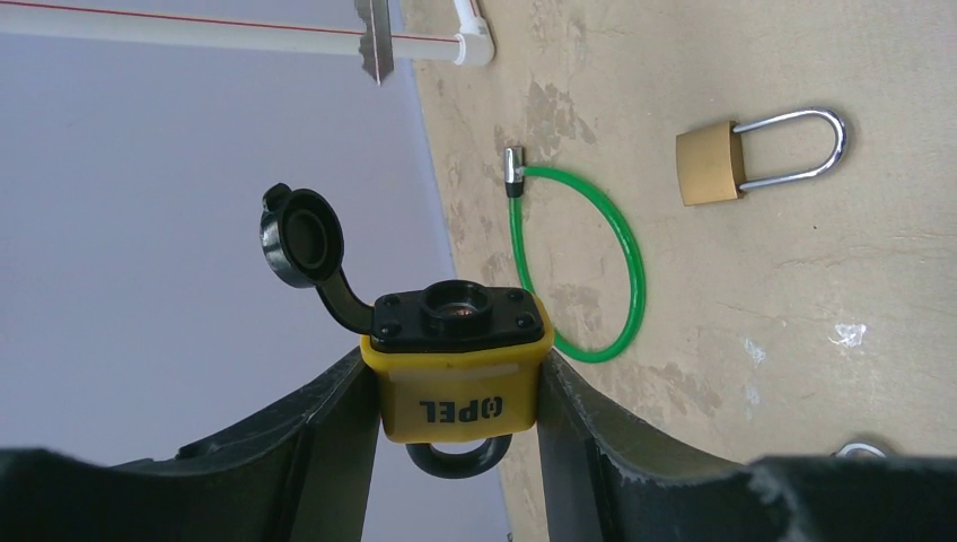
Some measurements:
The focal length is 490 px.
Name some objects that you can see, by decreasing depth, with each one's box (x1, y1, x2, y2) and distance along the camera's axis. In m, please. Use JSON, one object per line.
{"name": "white pipe", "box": [0, 1, 464, 63], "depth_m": 0.433}
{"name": "brass padlock", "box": [676, 108, 848, 207], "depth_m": 0.358}

